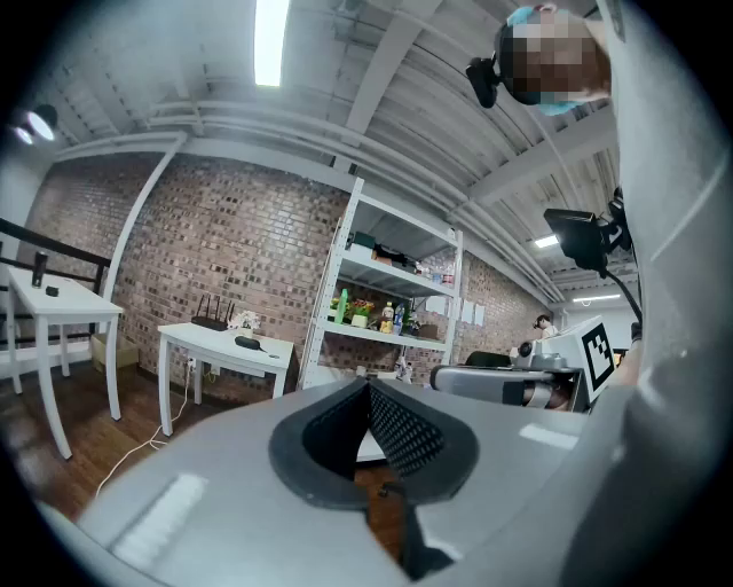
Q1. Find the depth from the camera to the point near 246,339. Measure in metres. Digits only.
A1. 0.90

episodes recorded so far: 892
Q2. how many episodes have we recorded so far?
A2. We've recorded 892 episodes so far.

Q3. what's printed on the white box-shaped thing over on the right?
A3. It has a black and white square marker, like a fiducial tag.

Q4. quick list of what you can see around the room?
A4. I can see white tables, a router with antennas, a white shelving unit with bottles and plants, a light cable on the floor, and people on the right.

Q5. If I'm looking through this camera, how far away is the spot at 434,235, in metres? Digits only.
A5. 1.27

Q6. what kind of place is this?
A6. It's an indoor workspace with a brick wall, a wooden floor and exposed ceiling beams.

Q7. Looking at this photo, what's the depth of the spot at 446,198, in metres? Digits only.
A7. 1.73

